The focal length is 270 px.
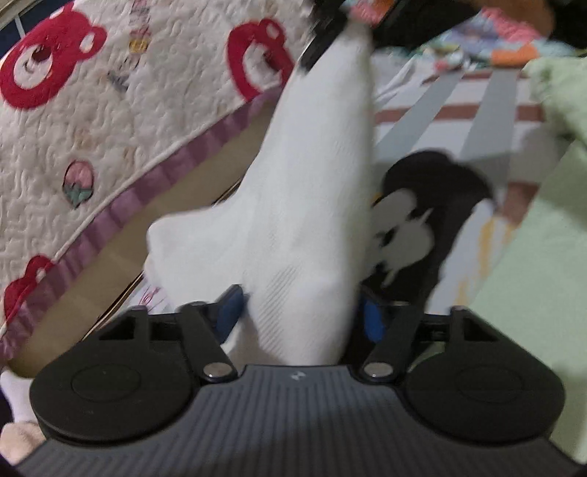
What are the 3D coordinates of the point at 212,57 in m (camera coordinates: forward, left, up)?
(0.431, 0.157, 0.323)

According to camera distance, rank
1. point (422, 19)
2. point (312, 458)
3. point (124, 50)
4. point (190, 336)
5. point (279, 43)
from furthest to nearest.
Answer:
point (279, 43) > point (124, 50) > point (422, 19) > point (190, 336) > point (312, 458)

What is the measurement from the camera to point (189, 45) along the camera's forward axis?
1.303 feet

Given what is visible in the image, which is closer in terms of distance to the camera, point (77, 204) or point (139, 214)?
point (77, 204)

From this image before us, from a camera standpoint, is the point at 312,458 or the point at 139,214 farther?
the point at 139,214

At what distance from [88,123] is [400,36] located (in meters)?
0.45

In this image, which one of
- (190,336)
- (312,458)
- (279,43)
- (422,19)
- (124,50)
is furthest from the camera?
(279,43)

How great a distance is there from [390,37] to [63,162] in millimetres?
476

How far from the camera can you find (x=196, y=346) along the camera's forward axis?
0.07m

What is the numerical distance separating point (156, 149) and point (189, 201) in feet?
0.38

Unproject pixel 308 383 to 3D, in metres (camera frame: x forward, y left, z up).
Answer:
(0.058, -0.003, -0.036)

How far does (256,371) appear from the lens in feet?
0.20

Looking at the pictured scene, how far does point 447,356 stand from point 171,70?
52.6 cm

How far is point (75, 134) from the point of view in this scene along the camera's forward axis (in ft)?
1.05

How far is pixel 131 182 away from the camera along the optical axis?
1.321ft

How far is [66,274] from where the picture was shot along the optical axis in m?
0.36

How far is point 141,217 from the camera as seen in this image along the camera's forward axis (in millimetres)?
433

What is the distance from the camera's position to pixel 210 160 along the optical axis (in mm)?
488

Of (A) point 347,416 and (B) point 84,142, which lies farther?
(B) point 84,142

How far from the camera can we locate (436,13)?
116 millimetres

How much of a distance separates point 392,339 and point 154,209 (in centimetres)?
47.1

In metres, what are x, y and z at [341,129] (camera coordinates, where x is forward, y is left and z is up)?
(0.141, -0.025, 0.054)

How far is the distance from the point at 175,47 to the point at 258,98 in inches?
7.77
